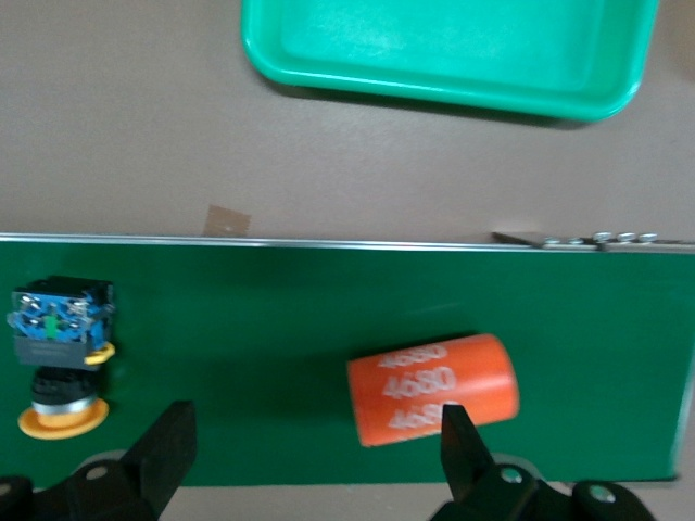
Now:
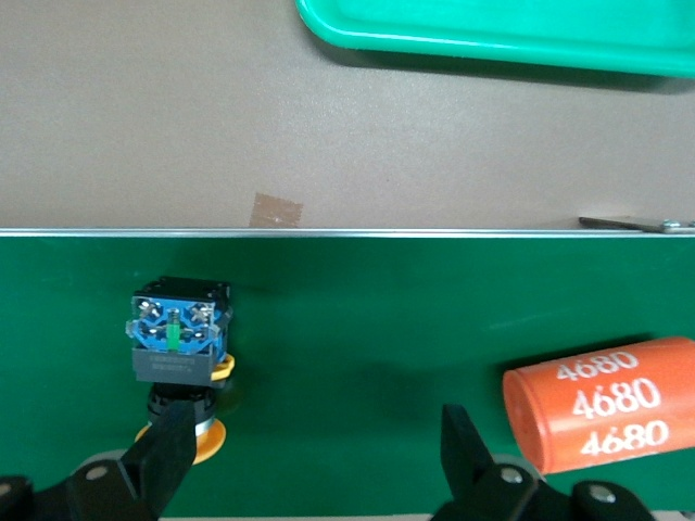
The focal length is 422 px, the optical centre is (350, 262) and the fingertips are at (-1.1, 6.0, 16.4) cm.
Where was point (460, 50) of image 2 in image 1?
[383, 89]
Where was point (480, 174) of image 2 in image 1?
[406, 193]
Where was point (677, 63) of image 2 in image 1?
[564, 107]
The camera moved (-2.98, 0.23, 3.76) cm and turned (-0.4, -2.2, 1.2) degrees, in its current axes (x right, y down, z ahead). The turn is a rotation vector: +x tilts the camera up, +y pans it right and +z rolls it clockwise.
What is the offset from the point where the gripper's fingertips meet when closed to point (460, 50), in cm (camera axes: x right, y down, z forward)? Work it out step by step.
Same point in image 1: (383, 89)
Lens distortion: small
Corrected for the turn = (383, 89) rotated by (0.4, 2.2, -1.2) degrees = (396, 84)
Disparity in x = 396 - 460 = -64 px
Pixels from centre = 396 - 350 = 46 px
Depth = (focal length · move right - pixels from centre · move ahead) / disparity = (422 · (-2.98) - 46 · 3.76) / (-64) = (-1257.56 - 172.96) / (-64) = -1430.52 / (-64) = 22.4 cm
Right of the camera = (x - centre x) · depth / focal length = (460 - 350) · 22.4 / 422 = 5.8 cm
Down from the camera = (y - centre y) · depth / focal length = (50 - 262) · 22.4 / 422 = -11.3 cm
From the fingertips = (right, down, depth) - fingertips = (5.8, -11.3, 22.4) - (-1.1, 6.0, 16.4) = (6.9, -17.3, 6.0) cm
Is that point where the fingertips would close? no
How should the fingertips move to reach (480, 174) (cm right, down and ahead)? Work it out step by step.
Same point in image 1: (406, 193)
Lens distortion: small
Corrected for the turn = (406, 193) rotated by (0.4, 2.2, -1.2) degrees = (421, 188)
Disparity in x = 421 - 480 = -59 px
Pixels from centre = 421 - 350 = 71 px
Depth = (focal length · move right - pixels from centre · move ahead) / disparity = (422 · (-2.98) - 71 · 3.76) / (-59) = (-1257.56 - 266.96) / (-59) = -1524.52 / (-59) = 25.8 cm
Right of the camera = (x - centre x) · depth / focal length = (480 - 350) · 25.8 / 422 = 7.9 cm
Down from the camera = (y - centre y) · depth / focal length = (174 - 262) · 25.8 / 422 = -5.4 cm
From the fingertips = (right, down, depth) - fingertips = (7.9, -5.4, 25.8) - (-1.1, 6.0, 16.4) = (9.0, -11.4, 9.4) cm
Is that point where the fingertips would close? no
